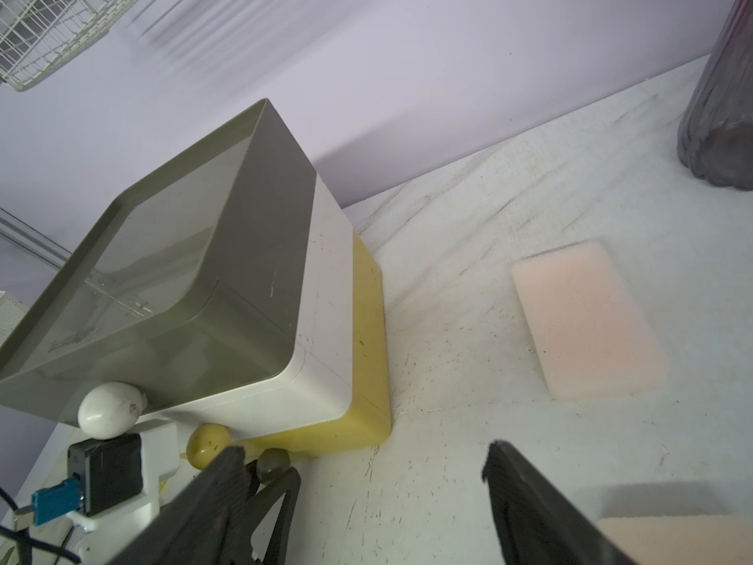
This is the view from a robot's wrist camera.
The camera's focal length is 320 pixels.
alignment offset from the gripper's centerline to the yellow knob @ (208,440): 10.7 centimetres to the left / 10.3 centimetres down
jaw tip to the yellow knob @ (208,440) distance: 17.2 centimetres
